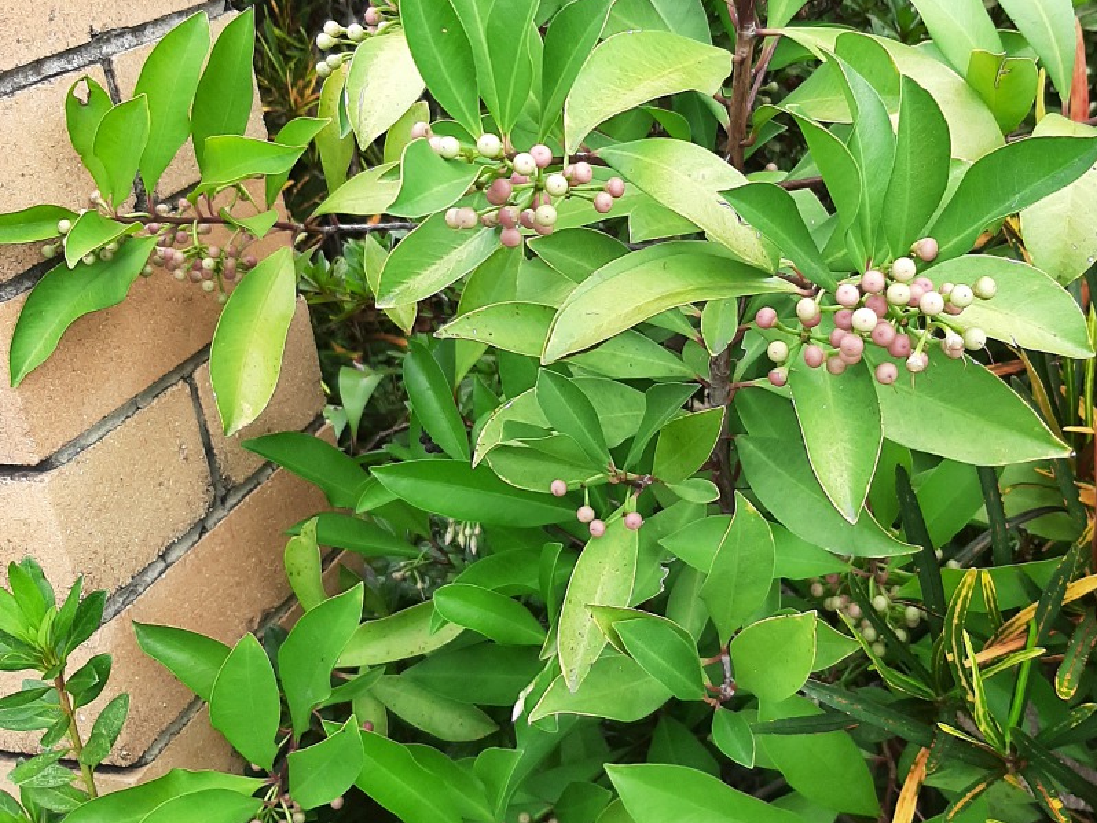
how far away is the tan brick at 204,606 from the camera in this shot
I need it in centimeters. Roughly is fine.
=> About 63 cm
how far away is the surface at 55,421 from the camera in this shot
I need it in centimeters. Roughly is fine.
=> About 54 cm
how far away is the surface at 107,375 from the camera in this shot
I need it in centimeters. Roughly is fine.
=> About 57 cm
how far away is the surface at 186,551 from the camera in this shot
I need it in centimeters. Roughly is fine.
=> About 62 cm
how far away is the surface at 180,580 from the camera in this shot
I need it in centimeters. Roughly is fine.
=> About 61 cm
